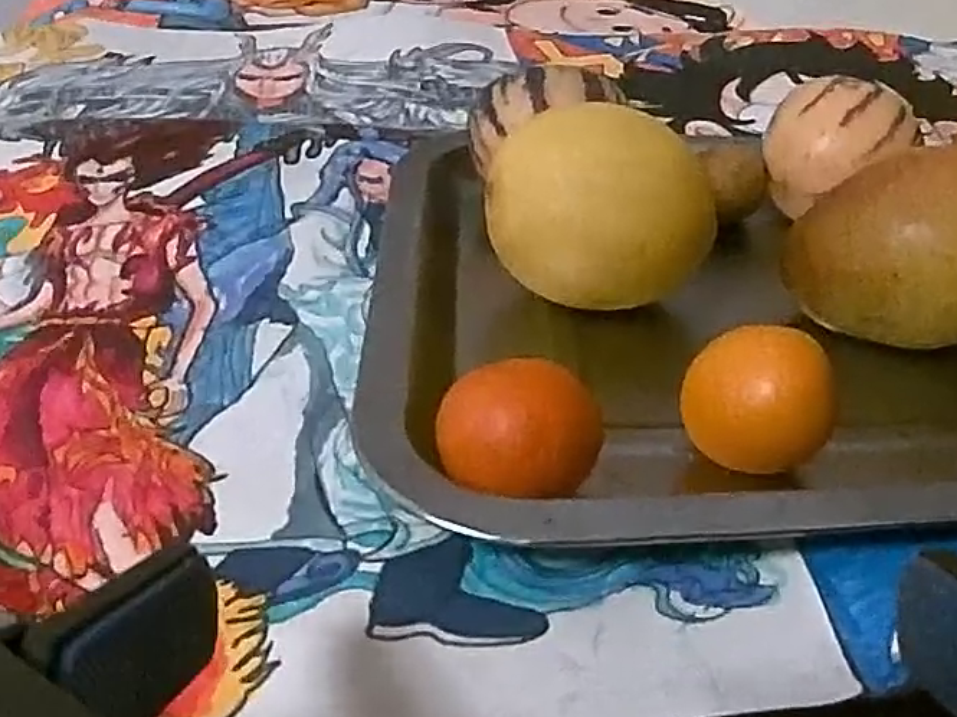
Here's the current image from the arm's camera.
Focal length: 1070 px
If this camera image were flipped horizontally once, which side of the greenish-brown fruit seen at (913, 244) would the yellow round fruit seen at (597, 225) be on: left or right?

right

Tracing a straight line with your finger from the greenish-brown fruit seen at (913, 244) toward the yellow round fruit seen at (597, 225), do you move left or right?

left

